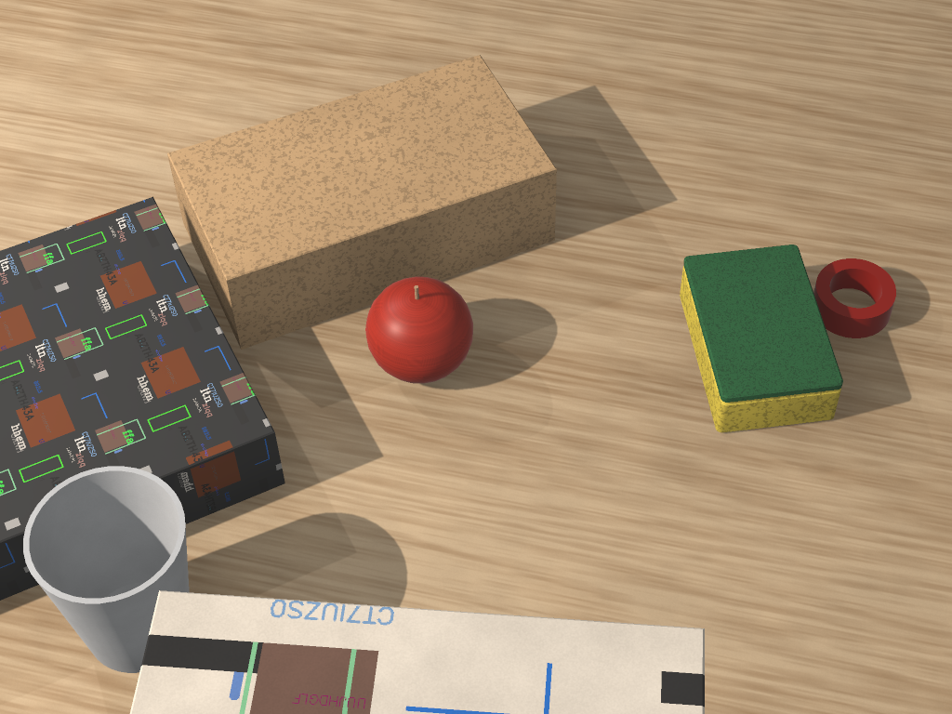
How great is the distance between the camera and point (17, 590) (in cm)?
91.2

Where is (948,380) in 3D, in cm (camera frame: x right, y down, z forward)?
(28.5, 1.4, 99.3)

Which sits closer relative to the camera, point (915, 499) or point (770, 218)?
point (915, 499)

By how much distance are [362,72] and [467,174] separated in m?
0.197

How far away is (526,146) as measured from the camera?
1.028 metres

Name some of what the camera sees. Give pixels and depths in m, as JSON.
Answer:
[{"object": "cup", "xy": [109, 557], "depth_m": 0.892}]

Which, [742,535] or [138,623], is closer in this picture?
[138,623]

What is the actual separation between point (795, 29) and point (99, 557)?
631 millimetres

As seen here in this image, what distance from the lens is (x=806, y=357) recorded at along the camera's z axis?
0.959 metres

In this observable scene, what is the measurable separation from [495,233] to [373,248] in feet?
0.277

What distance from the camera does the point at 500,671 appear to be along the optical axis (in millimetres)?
561

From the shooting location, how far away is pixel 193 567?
0.923 m

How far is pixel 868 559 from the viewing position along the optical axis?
918 mm

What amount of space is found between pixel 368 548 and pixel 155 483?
14.0cm

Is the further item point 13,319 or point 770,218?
point 770,218

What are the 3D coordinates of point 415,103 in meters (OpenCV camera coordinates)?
(-0.039, -0.162, 1.054)

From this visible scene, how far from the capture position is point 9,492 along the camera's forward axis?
0.893 metres

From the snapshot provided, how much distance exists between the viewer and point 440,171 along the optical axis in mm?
1016
